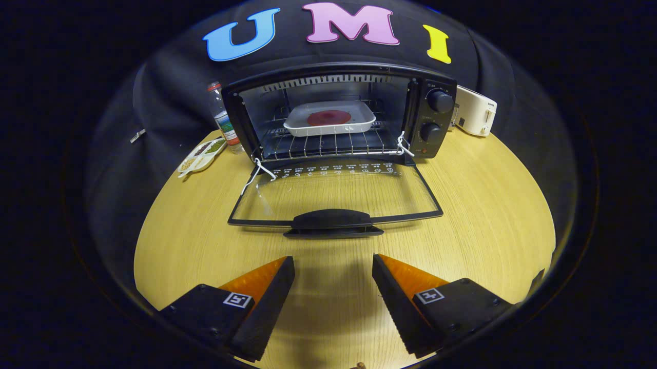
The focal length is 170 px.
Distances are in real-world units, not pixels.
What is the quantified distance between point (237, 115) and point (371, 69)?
19.2 centimetres

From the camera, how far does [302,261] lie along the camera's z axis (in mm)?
194

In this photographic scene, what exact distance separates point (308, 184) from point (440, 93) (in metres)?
0.266

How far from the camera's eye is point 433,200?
22.4cm

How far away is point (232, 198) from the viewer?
10.88 inches

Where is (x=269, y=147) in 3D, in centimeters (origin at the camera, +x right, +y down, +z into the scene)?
(-11.7, -9.1, 28.0)

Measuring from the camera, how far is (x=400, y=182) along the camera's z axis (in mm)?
261

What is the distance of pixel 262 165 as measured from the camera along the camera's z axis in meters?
0.271

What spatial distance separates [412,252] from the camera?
0.607 feet

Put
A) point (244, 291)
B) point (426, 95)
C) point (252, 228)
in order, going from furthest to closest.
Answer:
point (252, 228), point (426, 95), point (244, 291)

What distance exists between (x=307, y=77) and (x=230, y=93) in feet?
0.354

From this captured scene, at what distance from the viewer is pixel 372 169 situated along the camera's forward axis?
0.283m

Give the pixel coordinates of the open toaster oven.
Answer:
(339, 115)

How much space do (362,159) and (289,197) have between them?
0.488ft

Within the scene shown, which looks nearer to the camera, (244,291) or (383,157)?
(244,291)

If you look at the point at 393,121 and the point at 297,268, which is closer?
the point at 297,268

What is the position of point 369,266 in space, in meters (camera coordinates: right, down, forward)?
(0.044, 0.105, 0.181)

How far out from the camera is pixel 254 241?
0.219 meters
